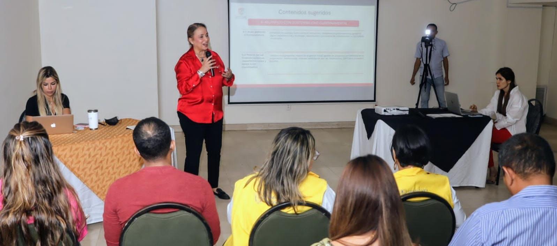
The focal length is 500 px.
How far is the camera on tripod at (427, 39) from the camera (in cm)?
699.2
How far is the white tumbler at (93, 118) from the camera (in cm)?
362.7
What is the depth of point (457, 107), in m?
4.62
